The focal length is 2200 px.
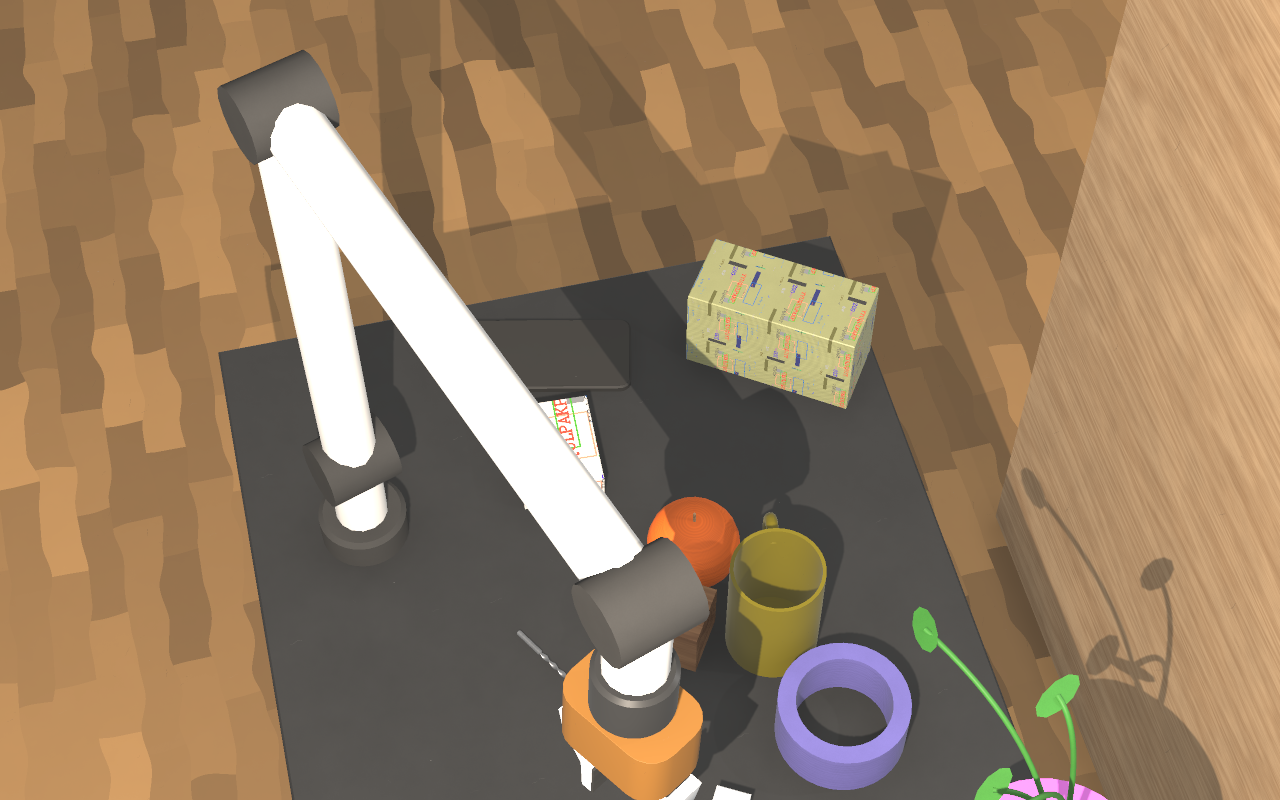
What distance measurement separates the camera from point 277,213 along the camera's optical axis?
1499mm

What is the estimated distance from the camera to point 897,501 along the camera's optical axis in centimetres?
187.5

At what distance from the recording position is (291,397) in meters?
1.936

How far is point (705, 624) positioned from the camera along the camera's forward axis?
1761 mm

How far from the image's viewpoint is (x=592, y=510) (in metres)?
1.289

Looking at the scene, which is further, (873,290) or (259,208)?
(259,208)

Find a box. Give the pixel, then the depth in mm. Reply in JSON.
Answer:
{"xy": [780, 323], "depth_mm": 1868}

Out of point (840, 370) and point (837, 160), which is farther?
point (837, 160)

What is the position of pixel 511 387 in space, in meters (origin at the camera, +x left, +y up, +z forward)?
(0.077, 0.008, 1.327)

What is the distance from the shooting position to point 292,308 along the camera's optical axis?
1592mm

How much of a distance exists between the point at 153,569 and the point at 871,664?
1.092 m

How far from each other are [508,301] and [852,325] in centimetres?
32.7

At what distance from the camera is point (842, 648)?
174.0cm

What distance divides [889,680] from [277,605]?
1.656 ft

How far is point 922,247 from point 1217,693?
94.6 cm

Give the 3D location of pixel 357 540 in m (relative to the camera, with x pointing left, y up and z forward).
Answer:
(0.232, -0.115, 1.811)

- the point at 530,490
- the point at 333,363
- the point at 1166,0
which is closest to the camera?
the point at 530,490

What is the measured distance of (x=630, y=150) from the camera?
290.0 cm
